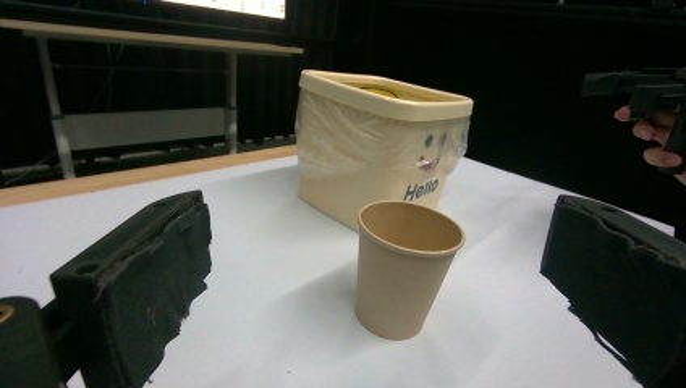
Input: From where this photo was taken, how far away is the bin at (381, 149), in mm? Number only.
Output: 336
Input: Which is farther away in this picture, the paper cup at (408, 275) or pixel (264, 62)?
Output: pixel (264, 62)
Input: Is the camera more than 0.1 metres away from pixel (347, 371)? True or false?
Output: true
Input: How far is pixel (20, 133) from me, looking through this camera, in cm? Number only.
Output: 154.1
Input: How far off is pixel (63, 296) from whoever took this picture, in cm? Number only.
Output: 5.0
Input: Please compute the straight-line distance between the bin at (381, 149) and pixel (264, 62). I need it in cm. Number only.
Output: 236.3
